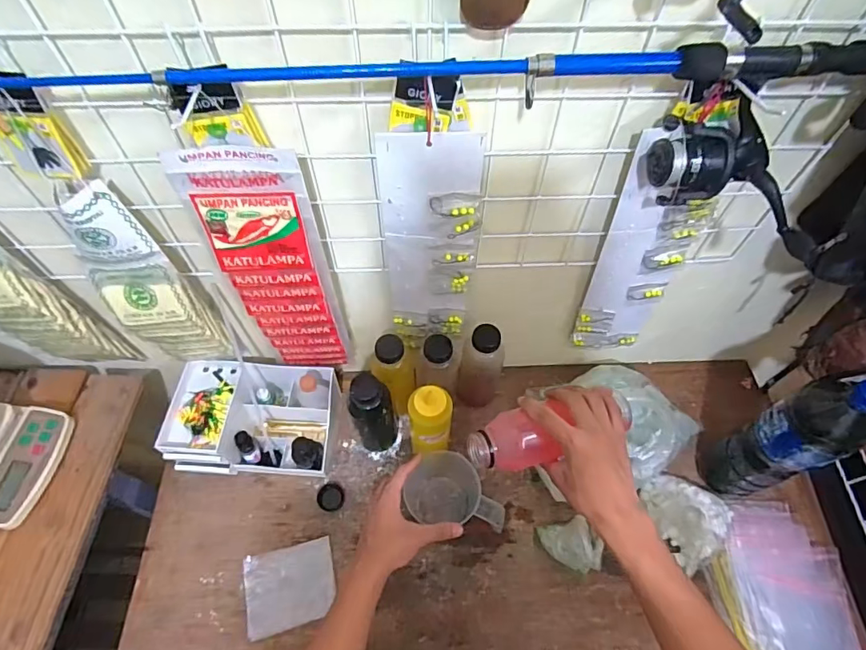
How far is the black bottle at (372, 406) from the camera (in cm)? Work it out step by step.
Edges: (361, 372), (382, 451)
Real size ≈ 12.1 cm
Apparent size = √((382 - 361)² + (451 - 372)²) = 82 px
Focal length ≈ 490 px
Distance from the camera = focal length · real size / apparent size = 490 · 12.1 / 82 = 72.3 cm
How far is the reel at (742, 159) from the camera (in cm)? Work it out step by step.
Edges: (725, 91), (806, 266)
Real size ≈ 16.2 cm
Apparent size = √((806 - 725)² + (266 - 91)²) = 193 px
Distance from the camera = focal length · real size / apparent size = 490 · 16.2 / 193 = 41.1 cm
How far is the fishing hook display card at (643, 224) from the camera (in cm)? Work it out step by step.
Edges: (681, 129), (606, 347)
Real size ≈ 28.0 cm
Apparent size = √((681 - 606)² + (347 - 129)²) = 231 px
Distance from the camera = focal length · real size / apparent size = 490 · 28.0 / 231 = 59.4 cm
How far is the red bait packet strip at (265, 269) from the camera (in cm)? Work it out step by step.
Edges: (226, 145), (292, 364)
Real size ≈ 27.4 cm
Apparent size = √((292 - 226)² + (364 - 145)²) = 229 px
Distance from the camera = focal length · real size / apparent size = 490 · 27.4 / 229 = 58.6 cm
